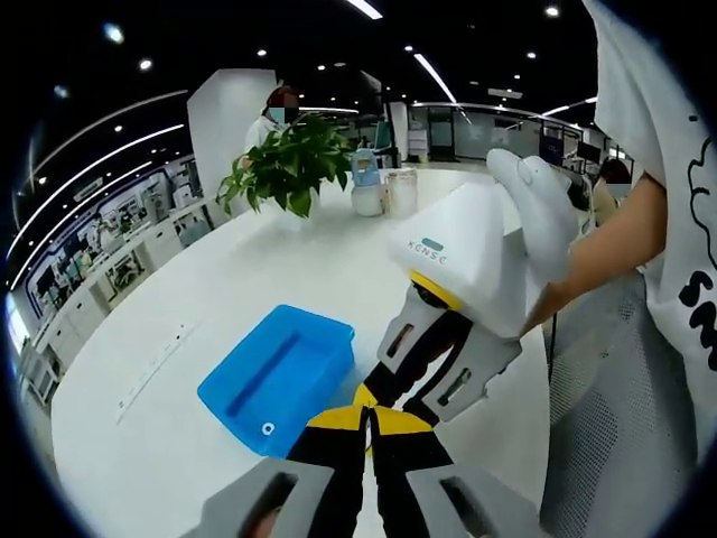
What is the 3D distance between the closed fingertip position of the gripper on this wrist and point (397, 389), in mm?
47

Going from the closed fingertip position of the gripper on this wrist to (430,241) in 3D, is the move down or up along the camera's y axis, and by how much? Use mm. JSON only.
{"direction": "up", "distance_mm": 76}

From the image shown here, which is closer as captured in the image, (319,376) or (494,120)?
(319,376)

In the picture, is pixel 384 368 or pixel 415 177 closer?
pixel 384 368

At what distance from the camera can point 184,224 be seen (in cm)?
209.1

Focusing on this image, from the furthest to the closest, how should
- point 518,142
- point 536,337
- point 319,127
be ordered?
1. point 518,142
2. point 319,127
3. point 536,337

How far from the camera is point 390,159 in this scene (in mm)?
1736

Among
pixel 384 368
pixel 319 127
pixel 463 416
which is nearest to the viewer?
pixel 384 368

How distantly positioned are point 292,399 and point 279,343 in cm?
8.6

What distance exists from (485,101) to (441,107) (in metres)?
1.02

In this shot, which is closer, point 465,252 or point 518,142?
point 465,252

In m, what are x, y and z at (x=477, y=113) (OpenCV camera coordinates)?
(2.373, -3.748, 3.653)

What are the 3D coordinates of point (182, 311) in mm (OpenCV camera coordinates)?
(-420, 54, 408)

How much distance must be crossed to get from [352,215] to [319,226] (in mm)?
109

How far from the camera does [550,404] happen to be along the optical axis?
0.631 feet

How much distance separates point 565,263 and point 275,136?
0.66 meters

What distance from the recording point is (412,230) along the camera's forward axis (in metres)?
0.09

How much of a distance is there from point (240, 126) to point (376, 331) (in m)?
2.69

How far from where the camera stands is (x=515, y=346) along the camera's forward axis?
10.9 cm

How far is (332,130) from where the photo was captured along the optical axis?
1.664ft

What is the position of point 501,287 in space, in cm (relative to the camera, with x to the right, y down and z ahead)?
(4.8, 0.0, 7.5)

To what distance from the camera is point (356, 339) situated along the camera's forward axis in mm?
313

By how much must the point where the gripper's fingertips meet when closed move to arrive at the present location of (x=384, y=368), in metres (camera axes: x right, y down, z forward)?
(0.009, 0.000, 0.047)

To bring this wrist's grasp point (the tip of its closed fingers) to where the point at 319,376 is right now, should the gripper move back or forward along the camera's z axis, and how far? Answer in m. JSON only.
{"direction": "forward", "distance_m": 0.103}

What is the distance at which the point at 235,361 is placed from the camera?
0.24m

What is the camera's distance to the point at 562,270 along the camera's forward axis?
6.6 cm

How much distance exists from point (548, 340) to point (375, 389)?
26.5cm
